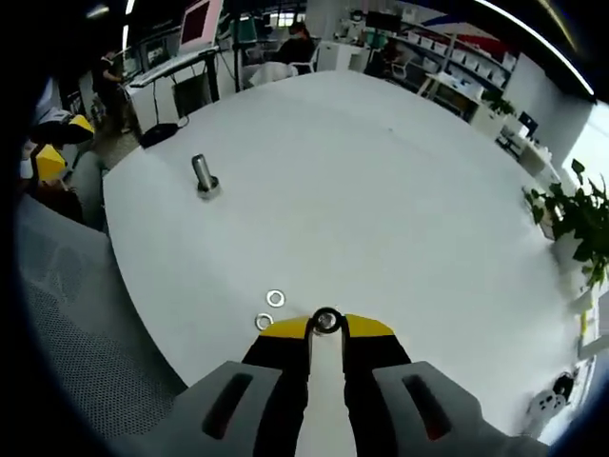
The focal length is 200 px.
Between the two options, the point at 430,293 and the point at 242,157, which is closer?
the point at 430,293

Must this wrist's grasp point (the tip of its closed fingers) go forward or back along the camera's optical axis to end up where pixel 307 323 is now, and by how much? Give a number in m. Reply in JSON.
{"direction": "back", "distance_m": 0.035}

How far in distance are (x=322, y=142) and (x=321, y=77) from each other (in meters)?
0.558

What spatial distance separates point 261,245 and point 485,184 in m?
0.542

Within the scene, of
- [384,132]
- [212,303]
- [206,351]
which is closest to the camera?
[206,351]

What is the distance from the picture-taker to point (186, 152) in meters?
0.324

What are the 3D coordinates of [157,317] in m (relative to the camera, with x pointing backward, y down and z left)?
(-0.161, 0.104, 0.186)

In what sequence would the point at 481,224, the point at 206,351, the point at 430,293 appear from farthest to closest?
1. the point at 481,224
2. the point at 430,293
3. the point at 206,351

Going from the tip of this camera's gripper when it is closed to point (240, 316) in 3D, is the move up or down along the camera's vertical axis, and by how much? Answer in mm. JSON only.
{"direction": "down", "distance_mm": 36}

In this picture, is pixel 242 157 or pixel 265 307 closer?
pixel 265 307

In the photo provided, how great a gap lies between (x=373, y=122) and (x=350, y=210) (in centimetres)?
31.5

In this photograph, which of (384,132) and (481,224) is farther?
(384,132)

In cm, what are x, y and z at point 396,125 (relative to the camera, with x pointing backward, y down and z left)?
(-46.1, -27.5, -21.0)

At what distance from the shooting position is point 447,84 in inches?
67.46

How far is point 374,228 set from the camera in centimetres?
26.1

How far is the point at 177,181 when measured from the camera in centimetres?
27.9

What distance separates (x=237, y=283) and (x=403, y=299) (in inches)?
7.46

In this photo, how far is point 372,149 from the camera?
36.8 centimetres

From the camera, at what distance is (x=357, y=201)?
0.285 metres

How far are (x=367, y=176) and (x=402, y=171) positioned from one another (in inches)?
3.17

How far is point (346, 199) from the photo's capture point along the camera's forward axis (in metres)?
0.285

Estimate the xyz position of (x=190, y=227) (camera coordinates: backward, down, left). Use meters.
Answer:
(-0.234, -0.001, 0.172)

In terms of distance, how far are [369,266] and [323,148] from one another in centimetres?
23.4

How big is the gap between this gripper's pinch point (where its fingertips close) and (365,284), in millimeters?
100

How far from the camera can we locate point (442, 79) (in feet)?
5.790

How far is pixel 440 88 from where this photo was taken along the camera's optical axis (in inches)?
114.25

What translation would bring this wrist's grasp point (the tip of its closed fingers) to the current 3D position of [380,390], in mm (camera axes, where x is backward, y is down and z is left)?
(81, -3, -9)
